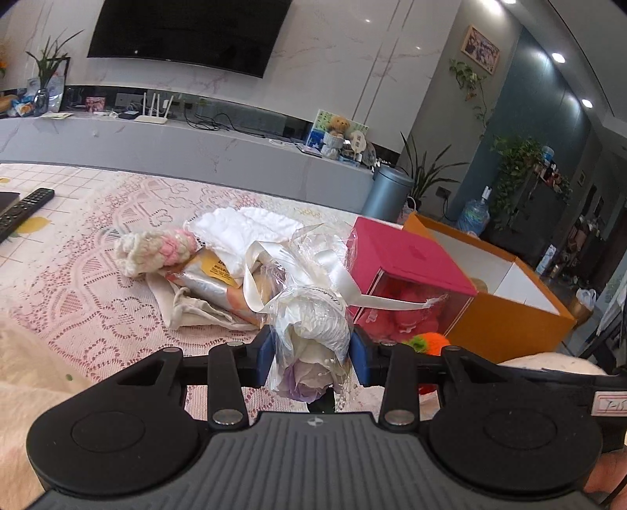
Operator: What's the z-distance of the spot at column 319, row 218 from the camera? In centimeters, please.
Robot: approximately 59.6 centimeters
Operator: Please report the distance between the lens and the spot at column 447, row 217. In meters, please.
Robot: approximately 2.562 meters
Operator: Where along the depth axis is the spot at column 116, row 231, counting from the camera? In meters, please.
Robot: approximately 0.333 meters
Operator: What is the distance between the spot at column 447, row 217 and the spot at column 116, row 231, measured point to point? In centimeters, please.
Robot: approximately 272.4 centimeters
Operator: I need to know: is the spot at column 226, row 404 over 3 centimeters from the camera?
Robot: yes
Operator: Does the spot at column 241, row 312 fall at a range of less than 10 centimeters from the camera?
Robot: no
